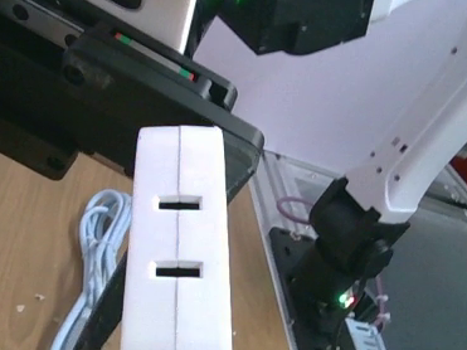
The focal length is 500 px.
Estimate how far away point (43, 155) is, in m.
0.192
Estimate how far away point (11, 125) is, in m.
0.187
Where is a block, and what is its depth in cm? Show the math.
Pixel: (174, 312)
Opposite edges: (123, 302), (230, 302)
Apparent span = 230 - 123 = 107 px
Real span ≈ 1.6 cm
Depth = focal length · real span / apparent span = 500 · 1.6 / 107 = 7.5 cm
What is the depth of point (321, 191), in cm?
79.3
